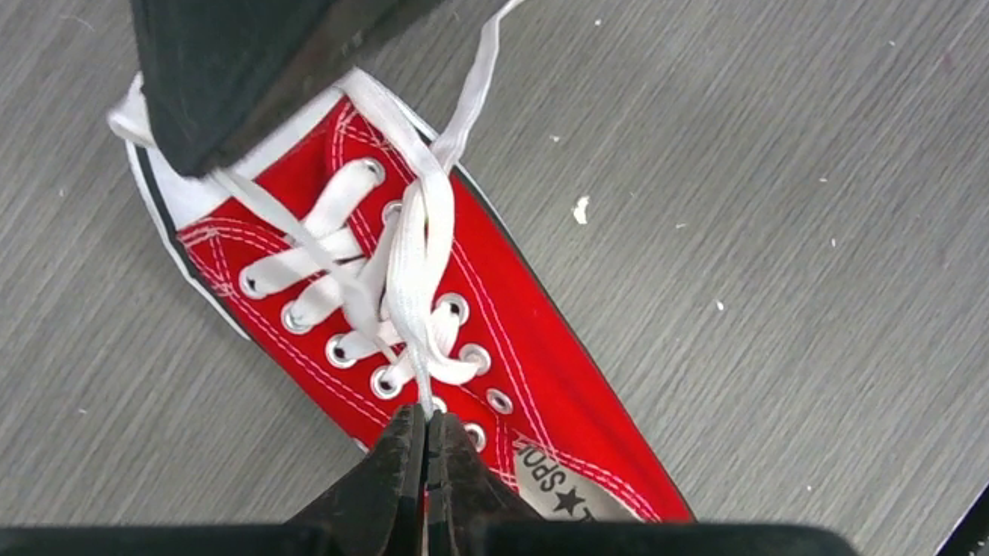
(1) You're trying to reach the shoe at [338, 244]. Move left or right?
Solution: left
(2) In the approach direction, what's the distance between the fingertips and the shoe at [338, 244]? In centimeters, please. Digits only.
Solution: 6.3
